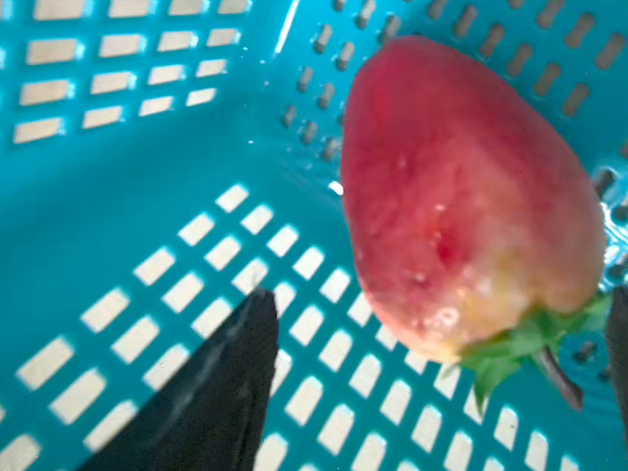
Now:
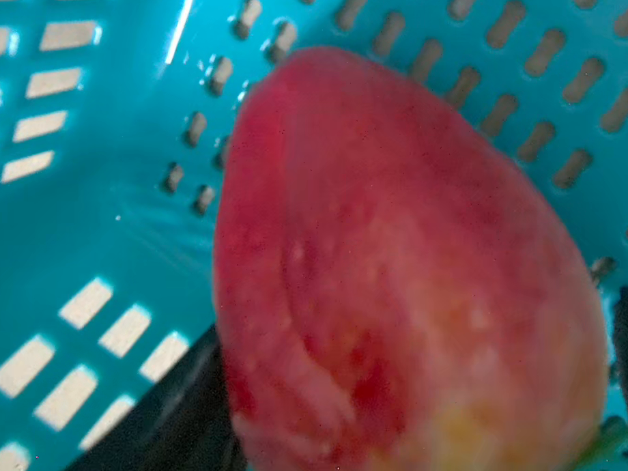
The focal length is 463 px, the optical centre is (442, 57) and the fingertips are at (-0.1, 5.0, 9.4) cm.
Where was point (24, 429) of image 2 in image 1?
[199, 265]
